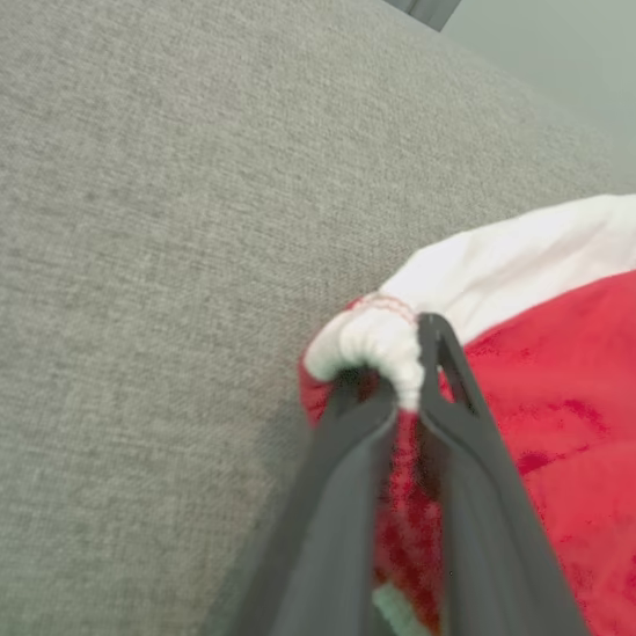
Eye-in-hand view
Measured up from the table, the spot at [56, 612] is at 0.0 in.
